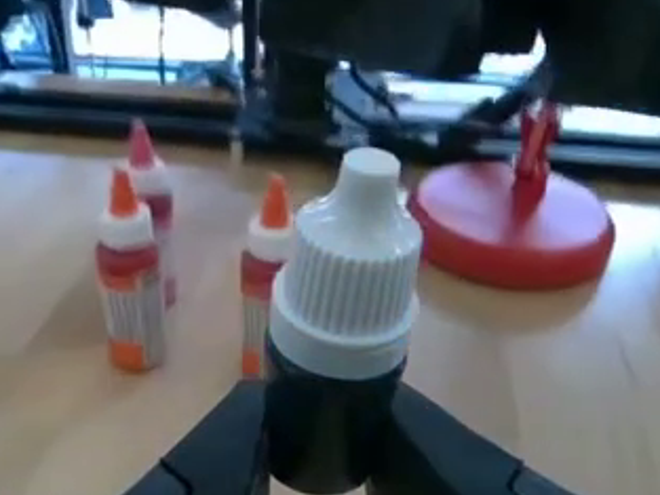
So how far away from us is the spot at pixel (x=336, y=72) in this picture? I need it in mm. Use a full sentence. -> The estimated depth of the spot at pixel (x=336, y=72) from the camera is 643 mm.
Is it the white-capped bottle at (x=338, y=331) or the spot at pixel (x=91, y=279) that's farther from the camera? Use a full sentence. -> Between the white-capped bottle at (x=338, y=331) and the spot at pixel (x=91, y=279), the object deeper in the scene is the spot at pixel (x=91, y=279).
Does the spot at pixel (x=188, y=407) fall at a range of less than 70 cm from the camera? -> Yes.
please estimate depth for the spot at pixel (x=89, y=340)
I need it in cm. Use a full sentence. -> In this image, the depth of the spot at pixel (x=89, y=340) is roughly 40.1 cm.
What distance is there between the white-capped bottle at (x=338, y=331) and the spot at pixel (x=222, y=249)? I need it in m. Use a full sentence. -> From the white-capped bottle at (x=338, y=331) to the spot at pixel (x=222, y=249) it is 0.427 m.
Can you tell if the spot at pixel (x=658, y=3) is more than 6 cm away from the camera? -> Yes.
